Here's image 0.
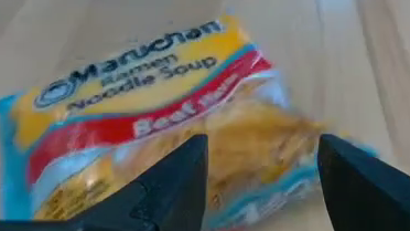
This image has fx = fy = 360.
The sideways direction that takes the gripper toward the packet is left.
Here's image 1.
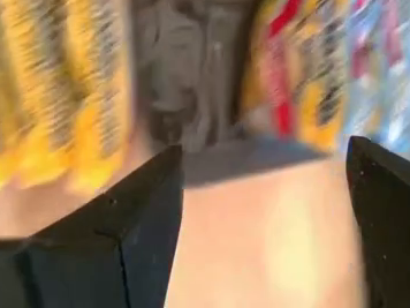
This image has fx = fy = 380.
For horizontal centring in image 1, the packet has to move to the right.
